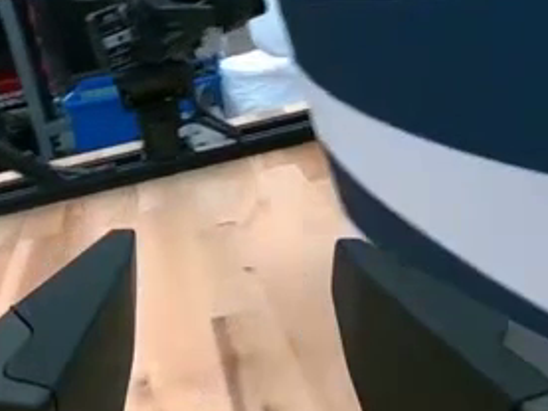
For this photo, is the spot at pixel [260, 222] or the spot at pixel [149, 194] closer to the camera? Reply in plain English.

Closer: the spot at pixel [260, 222]

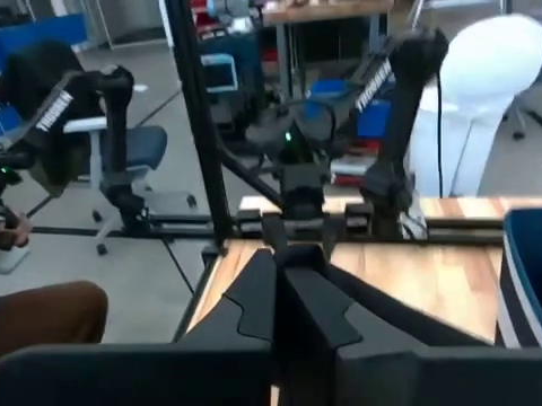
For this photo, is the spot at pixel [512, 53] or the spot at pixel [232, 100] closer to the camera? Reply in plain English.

Closer: the spot at pixel [512, 53]

